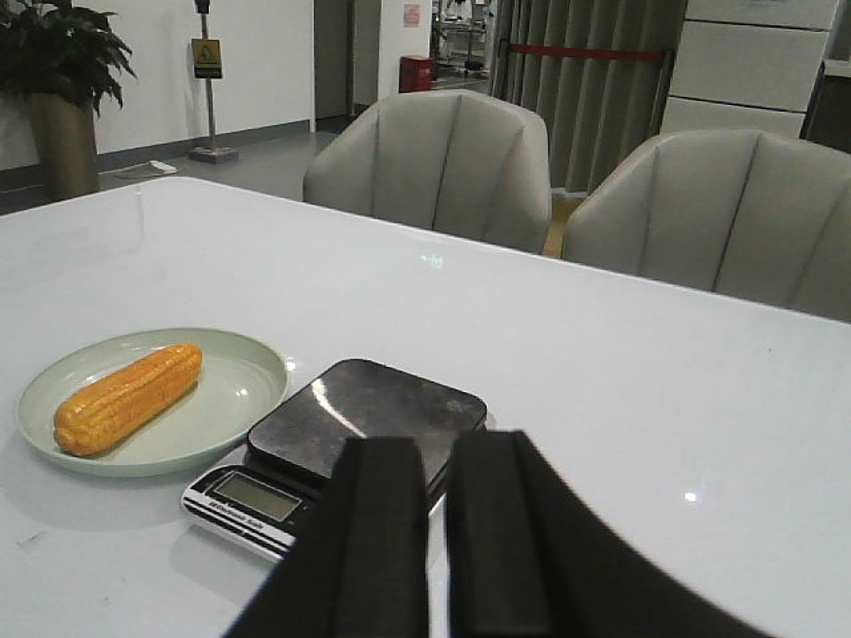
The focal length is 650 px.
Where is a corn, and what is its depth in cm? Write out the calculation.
Location: (129, 396)
Edges: (56, 441), (202, 362)
Span in the image = sqrt((202 - 56)^2 + (441 - 362)^2) = 166 px
Real span: about 12.5 cm
Distance = focal length * real span / span in the image = 650 * 12.5 / 166 = 48.9 cm
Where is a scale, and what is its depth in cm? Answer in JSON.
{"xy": [366, 415], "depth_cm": 48.2}
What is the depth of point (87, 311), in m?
0.69
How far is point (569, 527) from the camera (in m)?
0.08
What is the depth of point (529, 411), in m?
0.57
